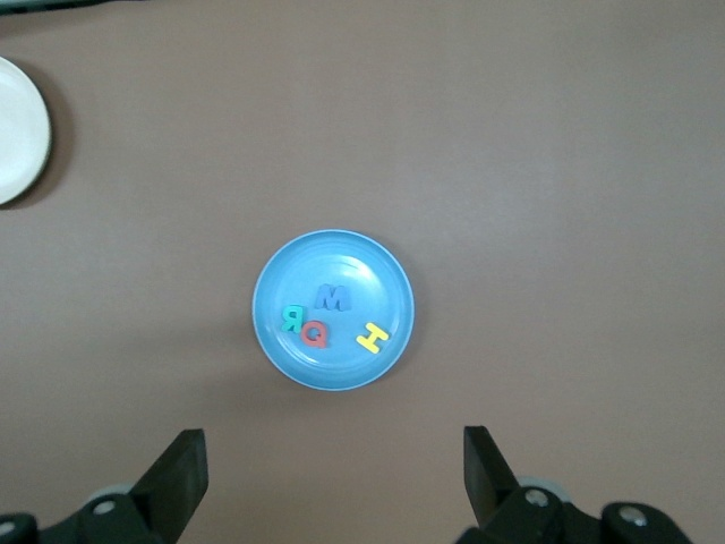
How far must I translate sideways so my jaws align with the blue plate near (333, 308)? left 2.5 centimetres
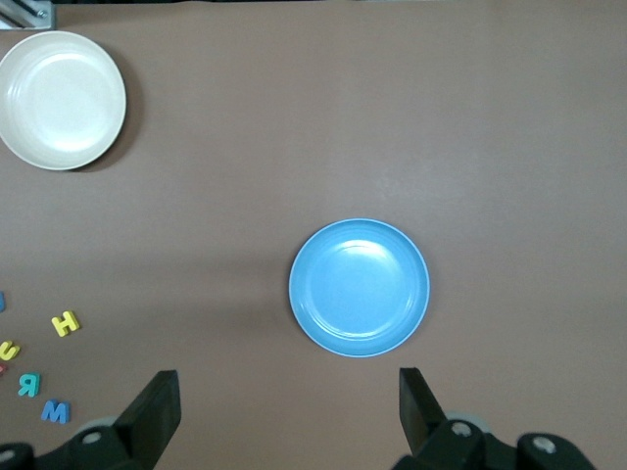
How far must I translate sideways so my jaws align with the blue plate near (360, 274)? right 7.9 centimetres
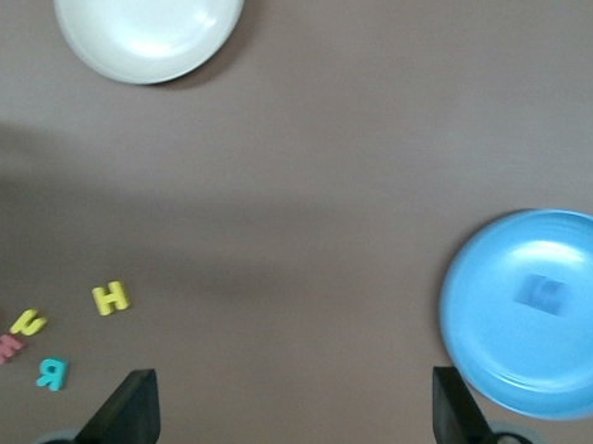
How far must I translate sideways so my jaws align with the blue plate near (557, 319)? right 23.5 centimetres
